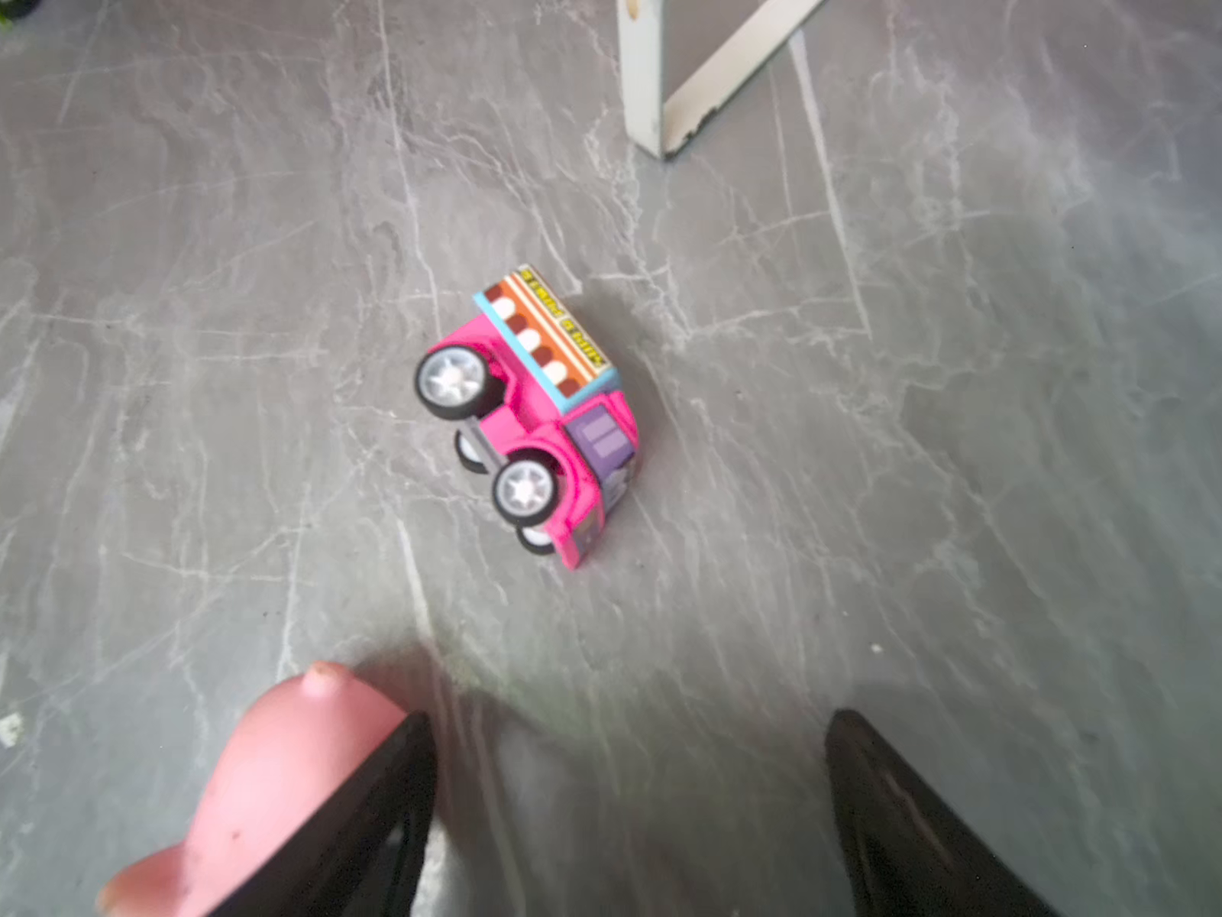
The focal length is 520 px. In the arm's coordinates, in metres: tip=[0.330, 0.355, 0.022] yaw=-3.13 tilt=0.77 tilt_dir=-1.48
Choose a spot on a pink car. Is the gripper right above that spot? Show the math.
Pink car: pixel (541, 413)
Going straight down, the gripper lands at: (627, 727)
Offset right in the image ~ -0.014 m
Offset up in the image ~ 0.052 m
Image right, in the arm's axes = (cos(yaw), sin(yaw)) = (cos(-3.13), sin(-3.13)) = (-1.000, -0.012)
Image up, in the arm's axes = (-sin(yaw), cos(yaw)) = (0.012, -1.000)
Move = offset right * image right + offset up * image up = -0.014 * (-1.000, -0.012) + 0.052 * (0.012, -1.000) = (0.015, -0.052) m
Target = tip + move = (0.330, 0.355) + (0.015, -0.052) = (0.345, 0.303) m
Length of the move = sqrt(0.015**2 + (-0.052)**2) = 0.054 m
Lined up (within 0.02 m)? 0.054 >= 0.02, so no
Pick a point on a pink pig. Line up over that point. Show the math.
Pink pig: pixel (279, 778)
Going straight down, the gripper lands at: (627, 727)
Offset right in the image ~ -0.053 m
Offset up in the image ~ -0.003 m
Image right, in the arm's axes = (cos(yaw), sin(yaw)) = (cos(-3.13), sin(-3.13)) = (-1.000, -0.012)
Image up, in the arm's axes = (-sin(yaw), cos(yaw)) = (0.012, -1.000)
Move = offset right * image right + offset up * image up = -0.053 * (-1.000, -0.012) + (-0.003) * (0.012, -1.000) = (0.053, 0.004) m
Target = tip + move = (0.330, 0.355) + (0.053, 0.004) = (0.383, 0.359) m
Length of the move = sqrt(0.053**2 + 0.004**2) = 0.053 m
Lined up to begin with (within 0.02 m)? 0.053 >= 0.02, so no
